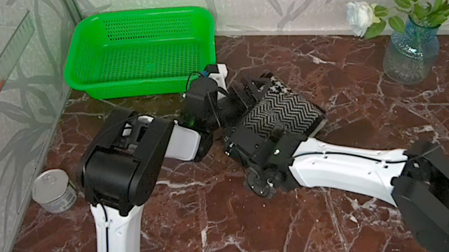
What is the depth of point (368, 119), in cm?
104.9
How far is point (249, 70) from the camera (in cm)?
115.3
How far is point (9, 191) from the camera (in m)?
0.923
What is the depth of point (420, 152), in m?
0.526
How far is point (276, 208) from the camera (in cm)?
90.2
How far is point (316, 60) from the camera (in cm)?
117.5
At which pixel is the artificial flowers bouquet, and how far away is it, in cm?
(425, 3), 97.9 cm
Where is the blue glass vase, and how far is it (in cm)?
(410, 54), 103.2 cm
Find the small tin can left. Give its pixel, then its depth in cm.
(46, 191), 86.7 cm
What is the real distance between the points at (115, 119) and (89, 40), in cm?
62.7
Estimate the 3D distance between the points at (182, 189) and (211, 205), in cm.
7.7
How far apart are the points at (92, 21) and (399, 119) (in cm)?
87.2
